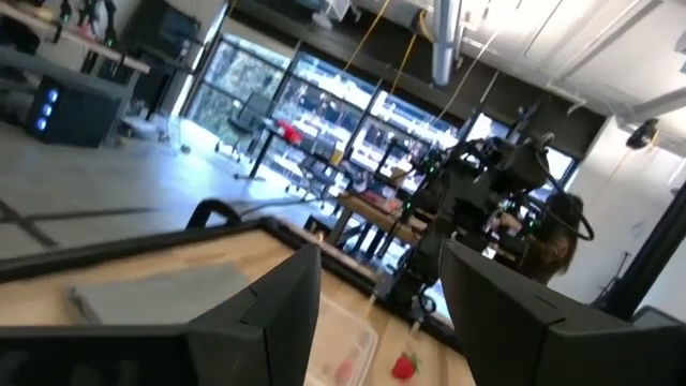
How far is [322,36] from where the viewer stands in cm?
441.8

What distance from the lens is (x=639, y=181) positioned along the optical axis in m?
3.71

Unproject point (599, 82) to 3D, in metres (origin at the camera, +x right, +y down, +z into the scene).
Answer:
(2.614, -1.186, 3.545)

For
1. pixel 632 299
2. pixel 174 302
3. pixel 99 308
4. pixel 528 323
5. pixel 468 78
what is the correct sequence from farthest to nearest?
pixel 468 78 > pixel 632 299 > pixel 174 302 > pixel 99 308 > pixel 528 323

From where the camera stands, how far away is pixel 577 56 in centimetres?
333.8

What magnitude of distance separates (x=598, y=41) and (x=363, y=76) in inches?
94.77

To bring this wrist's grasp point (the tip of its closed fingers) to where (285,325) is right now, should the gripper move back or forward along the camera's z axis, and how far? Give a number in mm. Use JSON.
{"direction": "back", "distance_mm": 41}

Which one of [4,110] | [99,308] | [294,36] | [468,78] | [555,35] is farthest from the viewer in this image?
[294,36]

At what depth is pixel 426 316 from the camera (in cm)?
76.1

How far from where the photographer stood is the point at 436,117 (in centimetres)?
418.4

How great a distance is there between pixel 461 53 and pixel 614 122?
1.85m

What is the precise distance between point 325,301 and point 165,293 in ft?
0.63

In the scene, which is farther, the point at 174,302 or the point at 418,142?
the point at 418,142

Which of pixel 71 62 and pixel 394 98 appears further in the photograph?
pixel 394 98

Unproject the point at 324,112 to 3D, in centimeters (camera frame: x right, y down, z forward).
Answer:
(-28.1, -106.6, 436.7)

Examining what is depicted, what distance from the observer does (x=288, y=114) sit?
4.43m

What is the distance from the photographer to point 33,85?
2.71 meters

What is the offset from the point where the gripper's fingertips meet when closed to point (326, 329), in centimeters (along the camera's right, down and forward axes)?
(-3.6, 15.3, 33.9)

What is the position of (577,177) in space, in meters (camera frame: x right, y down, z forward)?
(2.571, -0.217, 3.837)

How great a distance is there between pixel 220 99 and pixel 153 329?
502.0 cm

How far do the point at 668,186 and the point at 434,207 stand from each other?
4.51 meters

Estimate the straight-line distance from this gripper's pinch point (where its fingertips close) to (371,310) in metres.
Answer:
0.64

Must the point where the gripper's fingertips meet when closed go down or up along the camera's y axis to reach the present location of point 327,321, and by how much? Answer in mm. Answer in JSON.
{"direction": "down", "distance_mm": 141}

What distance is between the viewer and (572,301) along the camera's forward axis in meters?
0.07

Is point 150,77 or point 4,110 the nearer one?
point 4,110

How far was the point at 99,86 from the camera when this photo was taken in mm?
2824

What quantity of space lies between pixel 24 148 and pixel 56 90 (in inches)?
18.79
